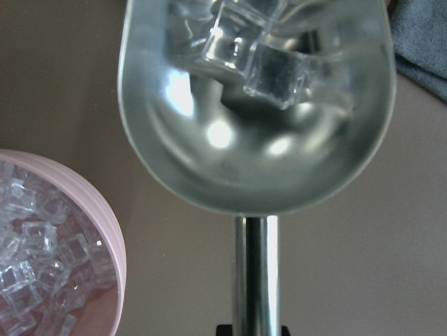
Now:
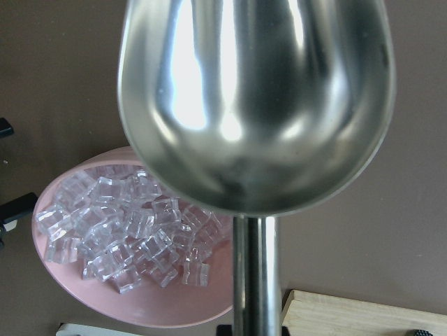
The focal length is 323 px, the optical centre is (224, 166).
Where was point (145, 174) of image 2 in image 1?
[23, 185]
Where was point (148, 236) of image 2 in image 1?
[7, 264]
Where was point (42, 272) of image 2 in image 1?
out of view
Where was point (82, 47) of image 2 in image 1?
[0, 47]
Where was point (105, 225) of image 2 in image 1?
out of view
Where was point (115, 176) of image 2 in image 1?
out of view
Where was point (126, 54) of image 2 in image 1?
moved
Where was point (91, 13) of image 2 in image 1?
[20, 17]
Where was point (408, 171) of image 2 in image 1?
[304, 243]
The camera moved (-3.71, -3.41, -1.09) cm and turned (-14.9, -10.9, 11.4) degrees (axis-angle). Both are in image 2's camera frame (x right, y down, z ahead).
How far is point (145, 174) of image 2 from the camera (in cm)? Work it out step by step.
Same point in image 1: (23, 185)
Lens distortion: small
Without the rotation = (23, 185) rotated by (14.9, 10.9, -11.4) degrees = (98, 133)
Disparity in x = 98 − 145 = -47 px
Pixels from centre = 98 − 224 = -126 px
Depth = (focal length × move right − pixels from centre × move ahead) ÷ disparity = (323 × (-3.71) − (-126) × (-1.09)) ÷ (-47) = (-1198.33 − 137.34) ÷ (-47) = -1335.67 ÷ (-47) = 28.4 cm
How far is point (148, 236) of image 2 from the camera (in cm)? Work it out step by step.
Same point in image 1: (7, 264)
Lens distortion: small
Without the rotation = (7, 264) rotated by (14.9, 10.9, -11.4) degrees = (107, 202)
Disparity in x = 107 − 148 = -41 px
Pixels from centre = 107 − 224 = -117 px
Depth = (focal length × move right − pixels from centre × move ahead) ÷ disparity = (323 × (-3.71) − (-117) × (-1.09)) ÷ (-41) = (-1198.33 − 127.53) ÷ (-41) = -1325.86 ÷ (-41) = 32.3 cm
